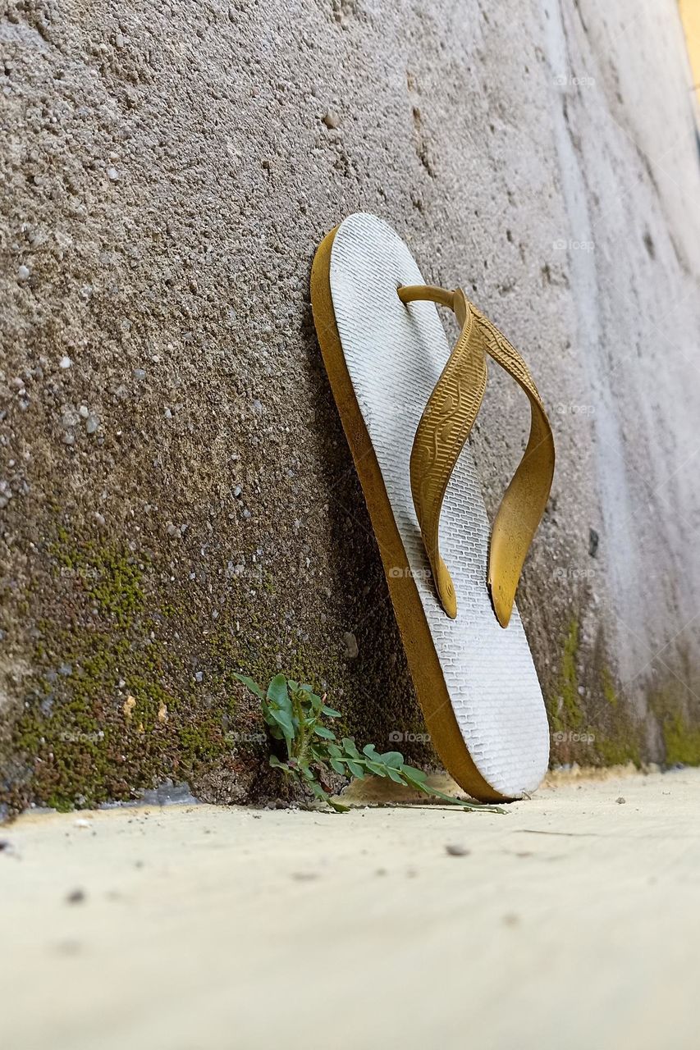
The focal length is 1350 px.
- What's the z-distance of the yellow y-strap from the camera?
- It's about 56 cm away.
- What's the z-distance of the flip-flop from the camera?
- It's about 55 cm away.
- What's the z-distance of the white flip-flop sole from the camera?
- It's about 58 cm away.
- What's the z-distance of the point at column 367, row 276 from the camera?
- It's about 61 cm away.
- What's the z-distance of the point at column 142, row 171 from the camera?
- It's about 53 cm away.
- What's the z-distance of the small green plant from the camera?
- It's about 53 cm away.
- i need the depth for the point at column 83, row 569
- The camera is 47 cm from the point at column 83, row 569.
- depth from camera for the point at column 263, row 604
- Around 53 cm.
